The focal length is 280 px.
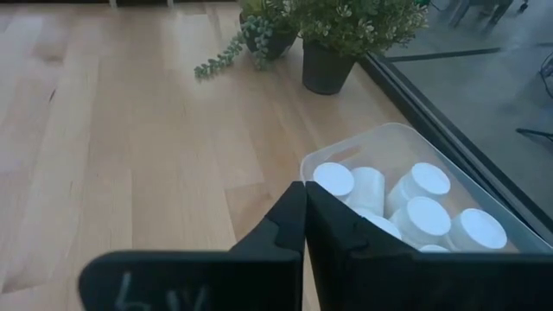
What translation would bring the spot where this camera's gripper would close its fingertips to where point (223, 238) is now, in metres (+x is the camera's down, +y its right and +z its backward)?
(0.062, -0.062, -0.163)

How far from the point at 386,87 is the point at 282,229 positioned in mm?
443

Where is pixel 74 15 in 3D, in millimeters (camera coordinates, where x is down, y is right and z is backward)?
(-255, -368, -507)

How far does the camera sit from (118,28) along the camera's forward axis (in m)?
0.496

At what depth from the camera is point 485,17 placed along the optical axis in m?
3.035

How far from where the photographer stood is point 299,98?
0.426m

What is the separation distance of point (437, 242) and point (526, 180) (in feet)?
6.107

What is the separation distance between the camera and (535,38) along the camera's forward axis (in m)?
2.778

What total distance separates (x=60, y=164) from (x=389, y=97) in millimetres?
454

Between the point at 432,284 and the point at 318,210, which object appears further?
the point at 318,210

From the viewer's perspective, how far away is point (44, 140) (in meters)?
0.321

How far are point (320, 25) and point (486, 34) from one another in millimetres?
3414

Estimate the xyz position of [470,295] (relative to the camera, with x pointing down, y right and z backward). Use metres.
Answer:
(0.017, 0.024, -0.035)

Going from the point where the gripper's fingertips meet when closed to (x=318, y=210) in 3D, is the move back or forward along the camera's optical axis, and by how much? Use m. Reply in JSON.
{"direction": "back", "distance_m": 0.026}

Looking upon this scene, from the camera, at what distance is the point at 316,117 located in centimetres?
40.2

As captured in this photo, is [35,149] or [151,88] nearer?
[35,149]

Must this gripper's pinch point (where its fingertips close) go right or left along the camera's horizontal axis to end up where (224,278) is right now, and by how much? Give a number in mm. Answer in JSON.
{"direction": "left", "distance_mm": 17}

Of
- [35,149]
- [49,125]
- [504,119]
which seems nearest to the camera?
[35,149]

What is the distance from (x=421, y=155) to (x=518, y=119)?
216.1 centimetres

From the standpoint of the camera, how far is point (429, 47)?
2482 millimetres

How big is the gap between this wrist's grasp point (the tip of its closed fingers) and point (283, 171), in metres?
0.225

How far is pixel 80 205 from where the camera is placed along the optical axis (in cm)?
27.8

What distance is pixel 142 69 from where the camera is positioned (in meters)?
0.426

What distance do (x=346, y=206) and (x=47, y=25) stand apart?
0.618m

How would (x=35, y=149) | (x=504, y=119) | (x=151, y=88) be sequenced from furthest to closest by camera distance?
(x=504, y=119)
(x=151, y=88)
(x=35, y=149)

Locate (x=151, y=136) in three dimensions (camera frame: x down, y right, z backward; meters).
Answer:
(-0.024, -0.154, -0.344)
